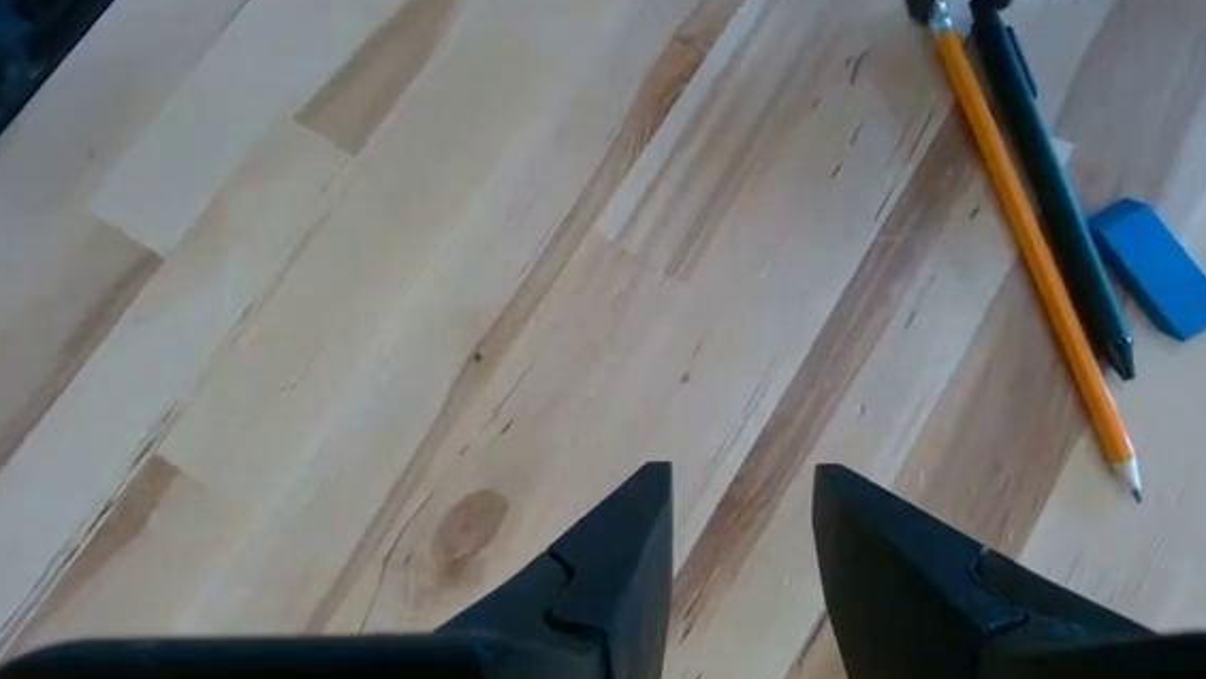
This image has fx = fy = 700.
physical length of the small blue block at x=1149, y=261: 4.8 centimetres
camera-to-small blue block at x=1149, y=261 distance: 22.4 centimetres
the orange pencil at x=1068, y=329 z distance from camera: 22.5 centimetres
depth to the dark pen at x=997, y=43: 24.5 centimetres
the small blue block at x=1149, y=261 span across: 2.2 centimetres
